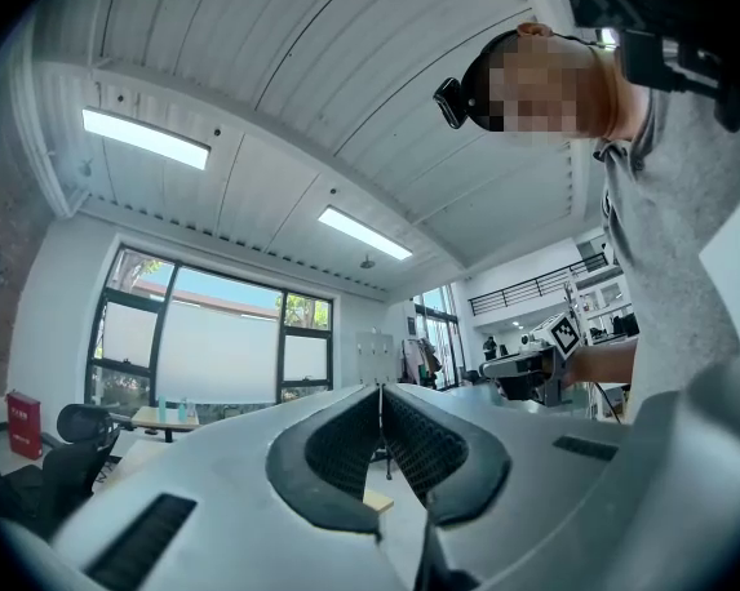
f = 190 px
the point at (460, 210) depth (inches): 81.7
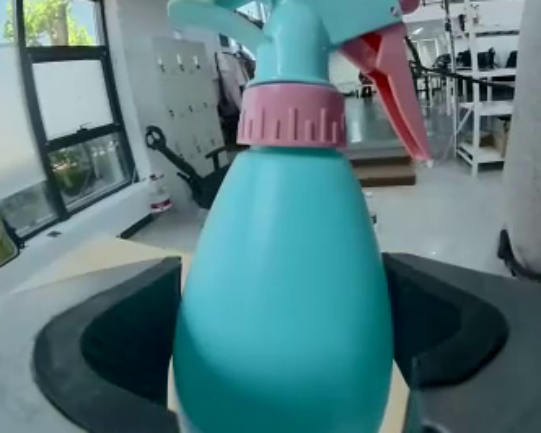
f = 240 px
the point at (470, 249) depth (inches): 56.1
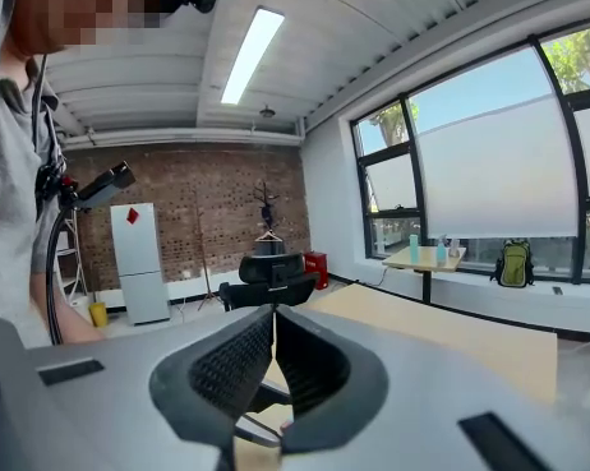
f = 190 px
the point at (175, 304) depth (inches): 103.1
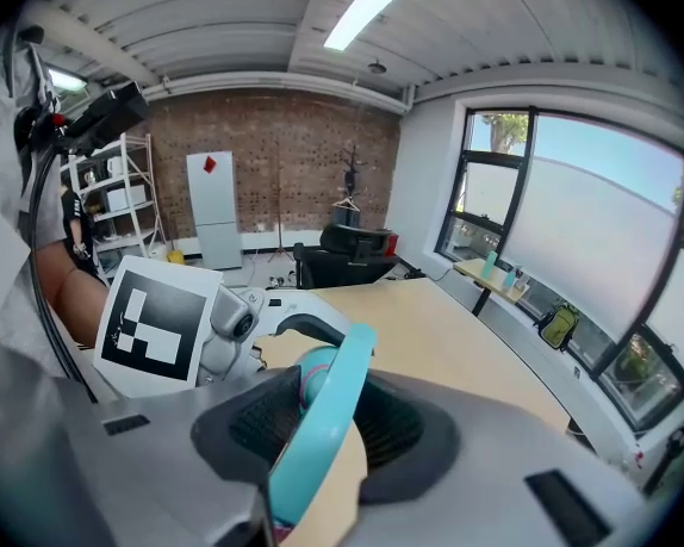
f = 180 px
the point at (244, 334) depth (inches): 4.1
